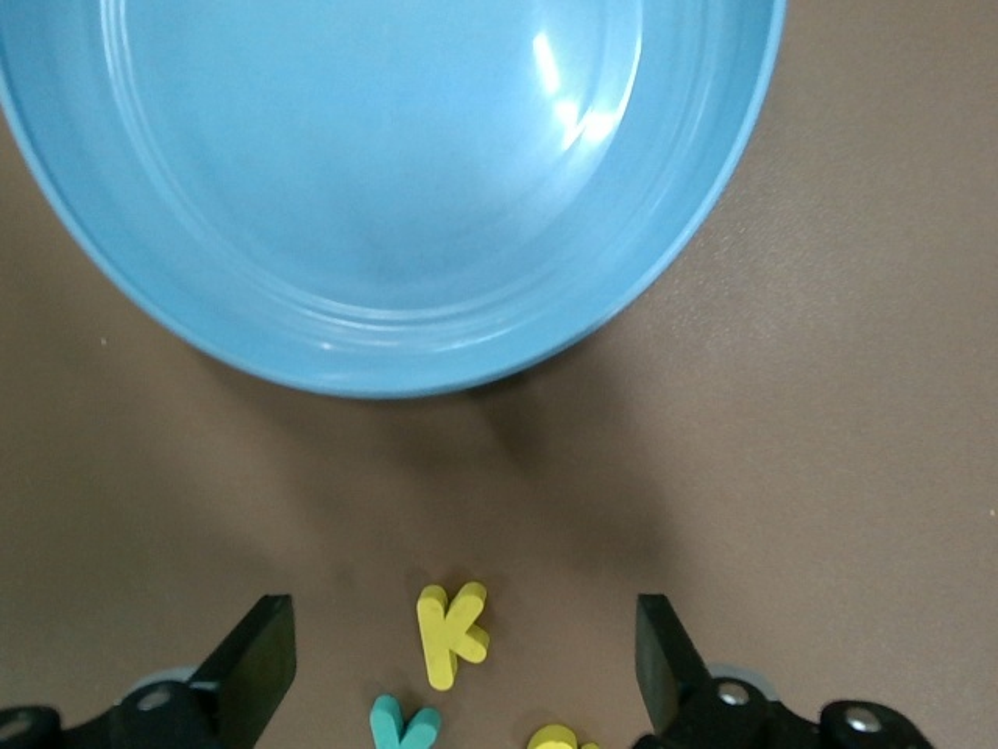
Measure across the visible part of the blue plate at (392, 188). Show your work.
Real span ≈ 17.2 cm
Edge pixels: (47, 198), (718, 198)
Apparent span = 718 − 47 = 671 px
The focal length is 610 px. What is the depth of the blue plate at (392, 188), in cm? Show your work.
Depth = focal length × real span / apparent span = 610 × 17.2 / 671 = 15.6 cm
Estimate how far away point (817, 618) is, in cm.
18.9
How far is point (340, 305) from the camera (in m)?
0.18
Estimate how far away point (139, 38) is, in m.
0.17
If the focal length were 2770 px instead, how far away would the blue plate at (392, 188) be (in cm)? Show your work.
Depth = focal length × real span / apparent span = 2770 × 17.2 / 671 = 71.0 cm
